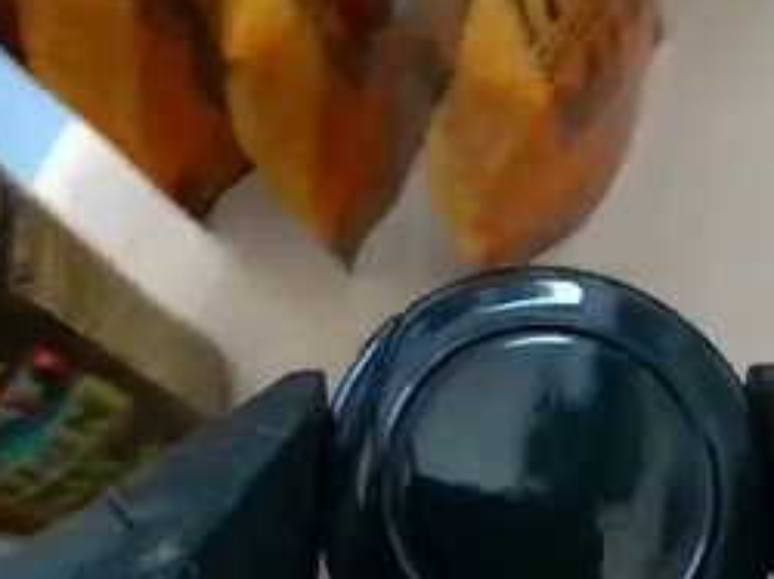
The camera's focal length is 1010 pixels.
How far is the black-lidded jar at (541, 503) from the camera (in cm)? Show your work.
Actual size ≈ 4.0 cm
Endpoints: (329, 503), (763, 503)
Apparent size = 763 − 329 = 434 px
Distance = focal length × actual size / apparent size = 1010 × 4.0 / 434 = 9.3 cm
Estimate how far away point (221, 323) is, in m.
0.223
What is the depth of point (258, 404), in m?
0.093
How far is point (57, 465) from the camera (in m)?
0.156
